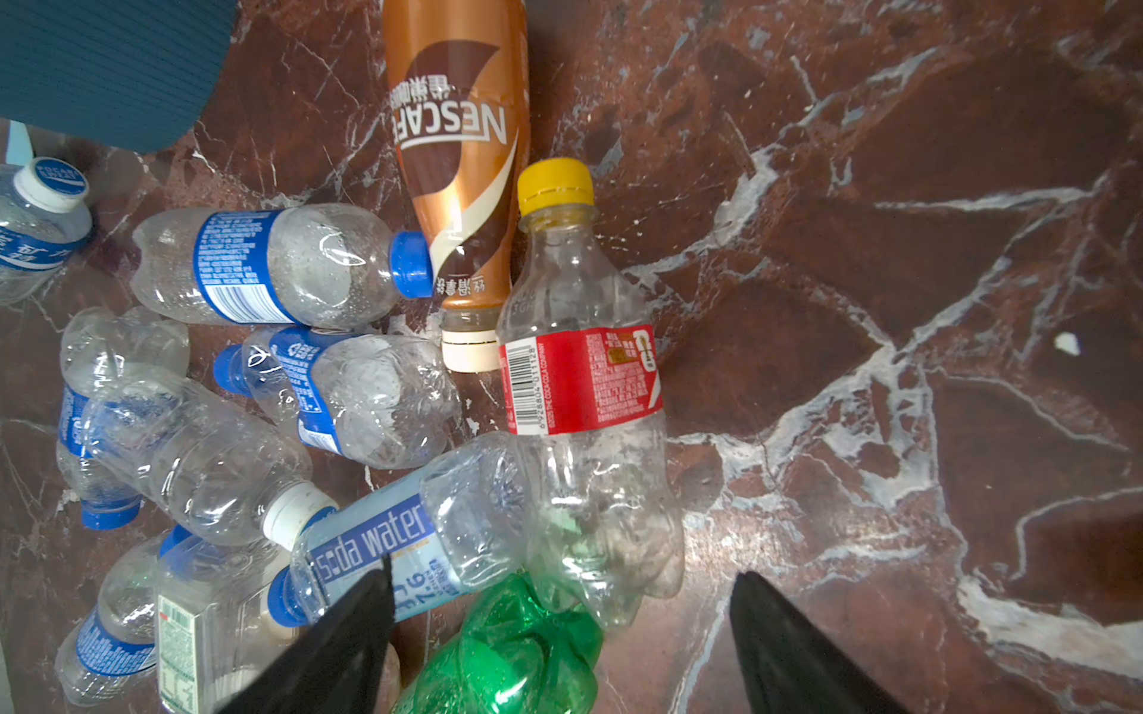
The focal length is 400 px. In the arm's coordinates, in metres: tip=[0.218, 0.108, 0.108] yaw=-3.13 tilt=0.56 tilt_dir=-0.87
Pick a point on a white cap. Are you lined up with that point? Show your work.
White cap: at (470, 350)
Spot straight below the gripper: (602, 513)
Gap right in the image ≈ -0.066 m
Gap up in the image ≈ 0.051 m
Image right, in the arm's axes = (cos(yaw), sin(yaw)) = (cos(-3.13), sin(-3.13)) = (-1.000, -0.012)
Image up, in the arm's axes = (-sin(yaw), cos(yaw)) = (0.012, -1.000)
Move = gap right × image right + gap up × image up = -0.066 × (-1.000, -0.012) + 0.051 × (0.012, -1.000) = (0.067, -0.050) m
New position = tip + move = (0.218, 0.108) + (0.067, -0.050) = (0.285, 0.058) m
Length of the move = √(0.067² + (-0.050)²) = 0.084 m
Lined up (within 0.02 m)? 0.084 ≥ 0.02, so no
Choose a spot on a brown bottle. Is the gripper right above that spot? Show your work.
Brown bottle: at (454, 43)
Spot straight below the gripper: (602, 513)
Gap right in the image ≈ -0.053 m
Gap up in the image ≈ 0.156 m
Image right, in the arm's axes = (cos(yaw), sin(yaw)) = (cos(-3.13), sin(-3.13)) = (-1.000, -0.012)
Image up, in the arm's axes = (-sin(yaw), cos(yaw)) = (0.012, -1.000)
Move = gap right × image right + gap up × image up = -0.053 × (-1.000, -0.012) + 0.156 × (0.012, -1.000) = (0.055, -0.155) m
New position = tip + move = (0.218, 0.108) + (0.055, -0.155) = (0.273, -0.047) m
Length of the move = √(0.055² + (-0.155)²) = 0.164 m
Lined up (within 0.02 m)? 0.164 ≥ 0.02, so no
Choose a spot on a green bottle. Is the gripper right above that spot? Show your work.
Green bottle: at (521, 655)
Spot straight below the gripper: (602, 513)
Gap right in the image ≈ -0.034 m
Gap up in the image ≈ -0.059 m
Image right, in the arm's axes = (cos(yaw), sin(yaw)) = (cos(-3.13), sin(-3.13)) = (-1.000, -0.012)
Image up, in the arm's axes = (-sin(yaw), cos(yaw)) = (0.012, -1.000)
Move = gap right × image right + gap up × image up = -0.034 × (-1.000, -0.012) + (-0.059) × (0.012, -1.000) = (0.033, 0.059) m
New position = tip + move = (0.218, 0.108) + (0.033, 0.059) = (0.251, 0.167) m
Length of the move = √(0.033² + 0.059²) = 0.068 m
Lined up (within 0.02 m)? 0.068 ≥ 0.02, so no
